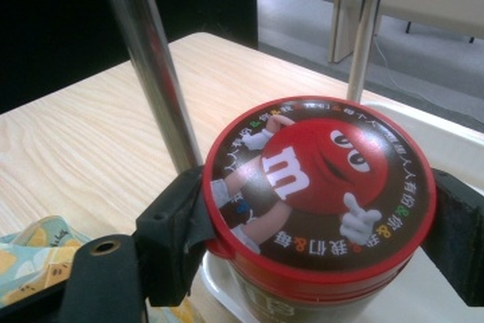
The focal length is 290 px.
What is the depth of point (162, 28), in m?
0.087
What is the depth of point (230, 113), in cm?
37.6
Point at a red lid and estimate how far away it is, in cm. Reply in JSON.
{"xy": [319, 186], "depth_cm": 7.8}
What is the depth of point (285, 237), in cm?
7.0
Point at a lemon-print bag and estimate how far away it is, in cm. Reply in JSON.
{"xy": [38, 250], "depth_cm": 17.8}
